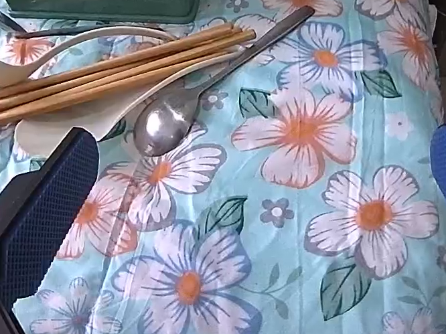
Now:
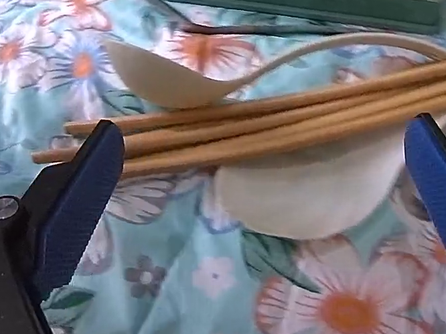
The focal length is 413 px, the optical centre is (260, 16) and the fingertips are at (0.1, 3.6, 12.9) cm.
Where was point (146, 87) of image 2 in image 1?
out of view
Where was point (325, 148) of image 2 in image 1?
[84, 106]
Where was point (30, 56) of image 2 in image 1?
out of view
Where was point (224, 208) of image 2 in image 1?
[20, 146]
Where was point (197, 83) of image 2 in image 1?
[3, 69]
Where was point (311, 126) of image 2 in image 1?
[69, 92]
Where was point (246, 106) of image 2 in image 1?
[38, 82]
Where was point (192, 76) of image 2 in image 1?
[5, 66]
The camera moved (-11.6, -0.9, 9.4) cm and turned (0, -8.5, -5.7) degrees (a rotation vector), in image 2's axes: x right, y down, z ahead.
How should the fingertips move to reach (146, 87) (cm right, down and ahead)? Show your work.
Match in image 1: out of view, so can't triangulate
Depth ≈ 18.5 cm
Right of the camera ≈ -5.3 cm
Down from the camera ≈ 3.3 cm
From the fingertips = (right, down, depth) - fingertips = (-5.3, 3.3, 18.5) - (0.1, 3.6, 12.9) = (-5.4, -0.3, 5.6) cm
Would closing now pinch that exact spot? no
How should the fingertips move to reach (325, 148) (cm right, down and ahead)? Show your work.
Match in image 1: (84, 106)
Lens distortion: too large to triangulate
Depth ≈ 18.1 cm
Right of the camera ≈ 3.0 cm
Down from the camera ≈ 6.0 cm
From the fingertips = (right, down, depth) - fingertips = (3.0, 6.0, 18.1) - (0.1, 3.6, 12.9) = (2.9, 2.4, 5.2) cm
Would closing now pinch that exact spot? no
